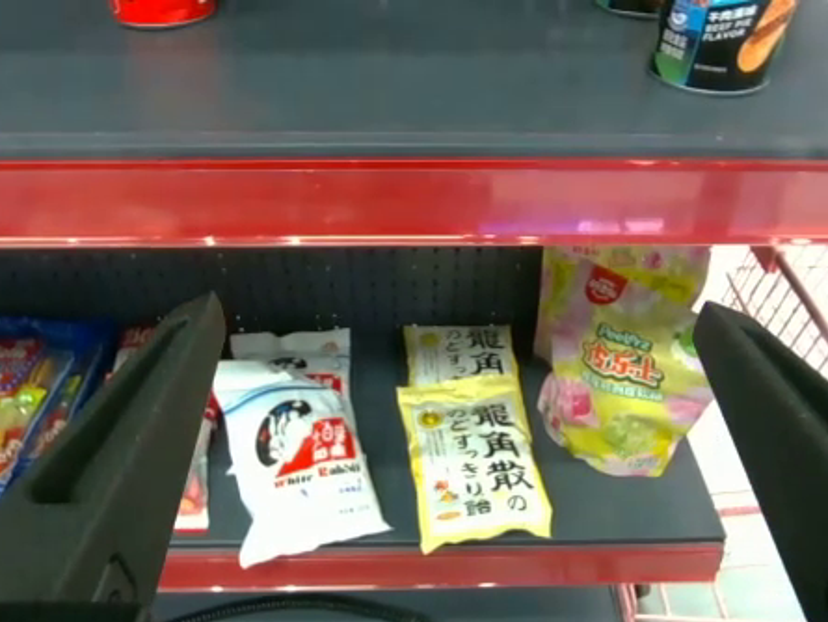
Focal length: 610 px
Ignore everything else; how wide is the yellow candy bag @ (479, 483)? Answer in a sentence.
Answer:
The yellow candy bag @ (479, 483) is roughly 116 millimetres across.
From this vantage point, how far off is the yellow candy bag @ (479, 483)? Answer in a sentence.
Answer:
By my estimate, the yellow candy bag @ (479, 483) is 568 millimetres from the camera.
